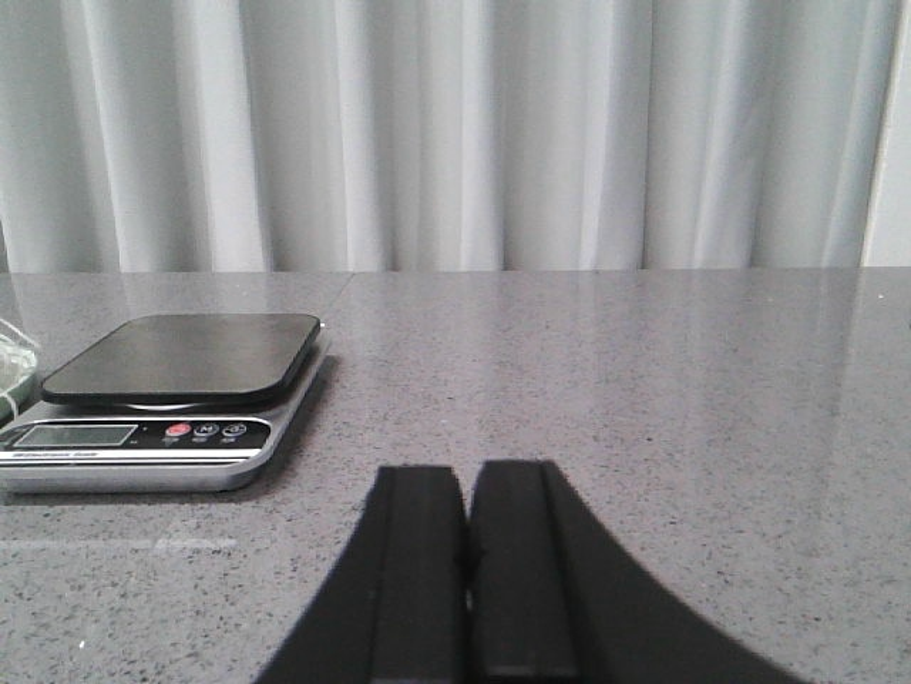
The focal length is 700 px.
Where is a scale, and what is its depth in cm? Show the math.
Pixel: (181, 402)
Edge pixels: (37, 404), (301, 402)
Apparent size = √((301 - 37)² + (404 - 402)²) = 264 px
Physical size ≈ 14.8 cm
Distance from the camera = focal length × physical size / apparent size = 700 × 14.8 / 264 = 39.2 cm
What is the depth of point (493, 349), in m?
0.55
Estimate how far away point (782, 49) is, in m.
0.73
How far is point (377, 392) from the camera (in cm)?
46.7
